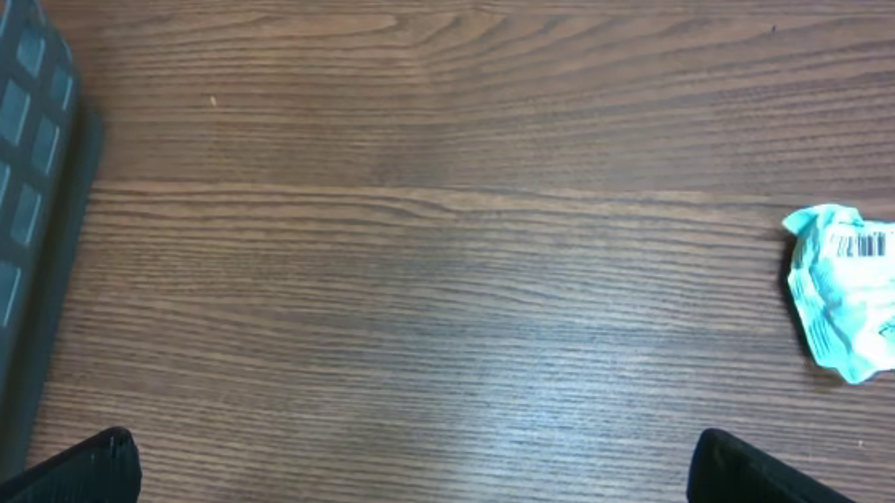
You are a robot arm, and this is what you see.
Along the approach direction, how far must the gripper still advance to reach the white barcode label at pixel (865, 246)? -> 13.6 centimetres.
Which way is the white barcode label at pixel (865, 246) from the fingertips, left or right, and how far? -> Right: 20.0 centimetres.
